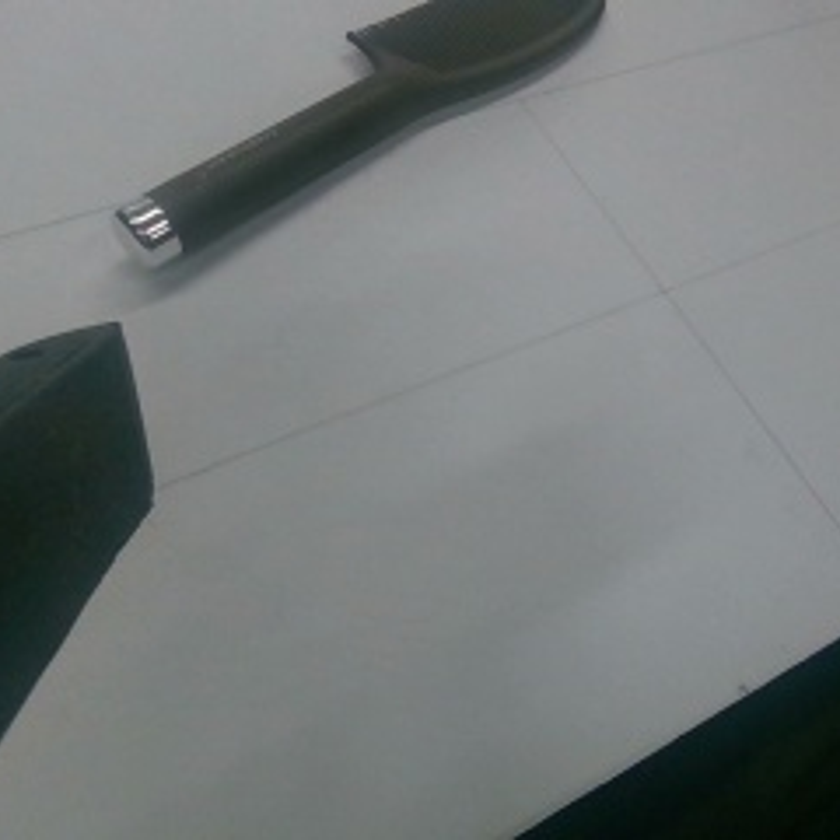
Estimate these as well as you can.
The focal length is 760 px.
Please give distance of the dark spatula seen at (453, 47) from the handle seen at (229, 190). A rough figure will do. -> That's roughly 11 cm.
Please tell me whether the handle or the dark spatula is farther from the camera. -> The dark spatula, by depth.
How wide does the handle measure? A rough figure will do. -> Close to 2 cm.
